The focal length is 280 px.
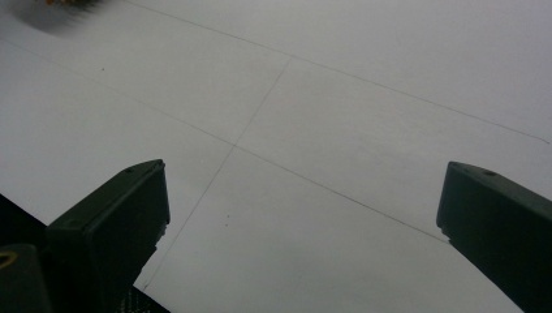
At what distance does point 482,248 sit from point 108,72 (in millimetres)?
284

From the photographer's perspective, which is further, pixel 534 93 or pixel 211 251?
pixel 534 93

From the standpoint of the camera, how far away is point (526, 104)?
0.663 feet

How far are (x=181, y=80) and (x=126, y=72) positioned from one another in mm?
53

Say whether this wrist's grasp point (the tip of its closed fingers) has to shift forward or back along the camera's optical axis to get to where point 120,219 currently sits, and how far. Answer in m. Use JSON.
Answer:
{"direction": "back", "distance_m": 0.042}

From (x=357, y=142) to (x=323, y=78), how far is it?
0.199 ft

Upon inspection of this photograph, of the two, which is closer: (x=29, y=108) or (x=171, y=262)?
(x=171, y=262)

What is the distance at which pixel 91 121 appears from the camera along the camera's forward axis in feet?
0.744

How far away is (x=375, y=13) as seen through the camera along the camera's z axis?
0.819 ft

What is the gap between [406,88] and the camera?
21.5cm

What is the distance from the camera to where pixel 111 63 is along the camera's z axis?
25.2 cm

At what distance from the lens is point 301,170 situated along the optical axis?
19.4cm

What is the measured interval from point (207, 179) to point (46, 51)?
0.216 metres

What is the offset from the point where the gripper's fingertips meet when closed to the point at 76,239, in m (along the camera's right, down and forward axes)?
(-0.051, 0.011, -0.053)

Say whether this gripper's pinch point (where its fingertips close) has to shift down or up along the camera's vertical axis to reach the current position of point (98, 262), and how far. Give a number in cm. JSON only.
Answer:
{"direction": "down", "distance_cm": 1.7}

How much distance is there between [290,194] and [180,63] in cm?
15.2

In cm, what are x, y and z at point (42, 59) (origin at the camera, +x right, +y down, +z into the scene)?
(-21.8, -9.0, 26.2)

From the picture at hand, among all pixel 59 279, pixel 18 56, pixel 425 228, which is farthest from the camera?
pixel 18 56

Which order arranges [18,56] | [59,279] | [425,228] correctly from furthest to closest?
1. [18,56]
2. [425,228]
3. [59,279]

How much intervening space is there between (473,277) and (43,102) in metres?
0.341

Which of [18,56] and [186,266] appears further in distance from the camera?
[18,56]

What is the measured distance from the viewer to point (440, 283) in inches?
6.27

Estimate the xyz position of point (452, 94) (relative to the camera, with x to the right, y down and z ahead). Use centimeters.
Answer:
(13.2, -4.6, 21.0)

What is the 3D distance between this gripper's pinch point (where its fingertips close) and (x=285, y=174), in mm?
82

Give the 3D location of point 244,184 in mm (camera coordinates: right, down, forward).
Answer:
(-21, 19, 193)

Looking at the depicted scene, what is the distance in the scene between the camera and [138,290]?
0.170 meters

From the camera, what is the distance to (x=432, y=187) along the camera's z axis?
182 mm
